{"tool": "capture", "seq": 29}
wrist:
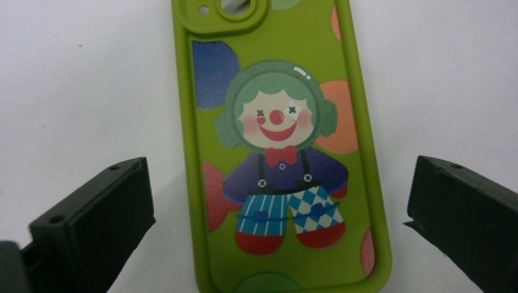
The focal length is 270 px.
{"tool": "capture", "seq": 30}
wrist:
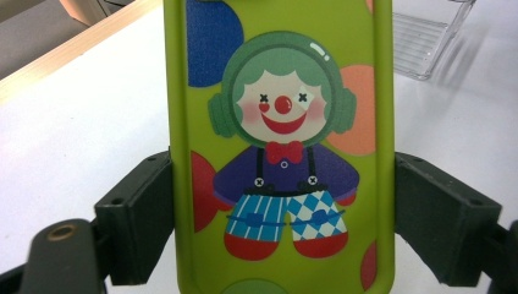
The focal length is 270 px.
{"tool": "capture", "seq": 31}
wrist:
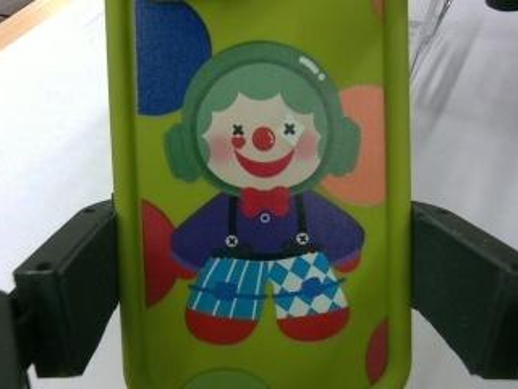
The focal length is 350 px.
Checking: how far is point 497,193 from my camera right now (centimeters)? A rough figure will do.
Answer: 21
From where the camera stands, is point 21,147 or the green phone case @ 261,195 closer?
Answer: green phone case @ 261,195
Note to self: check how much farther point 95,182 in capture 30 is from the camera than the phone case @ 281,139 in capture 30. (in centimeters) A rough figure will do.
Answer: 14
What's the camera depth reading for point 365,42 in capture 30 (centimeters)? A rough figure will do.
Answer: 8
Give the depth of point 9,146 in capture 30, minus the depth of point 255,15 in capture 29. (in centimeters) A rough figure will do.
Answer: 14
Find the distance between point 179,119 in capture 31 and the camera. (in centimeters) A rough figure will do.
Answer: 8
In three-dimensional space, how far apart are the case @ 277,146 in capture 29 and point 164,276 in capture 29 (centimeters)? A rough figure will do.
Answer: 7
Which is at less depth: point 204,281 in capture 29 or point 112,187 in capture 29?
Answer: point 112,187 in capture 29
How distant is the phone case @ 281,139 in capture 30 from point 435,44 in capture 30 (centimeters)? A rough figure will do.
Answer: 27
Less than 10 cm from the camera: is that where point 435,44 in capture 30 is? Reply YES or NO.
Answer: NO.
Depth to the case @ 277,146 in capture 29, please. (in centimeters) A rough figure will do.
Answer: 11
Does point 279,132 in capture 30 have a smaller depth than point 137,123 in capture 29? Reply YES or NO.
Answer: YES.
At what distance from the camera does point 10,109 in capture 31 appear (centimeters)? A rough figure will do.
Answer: 28
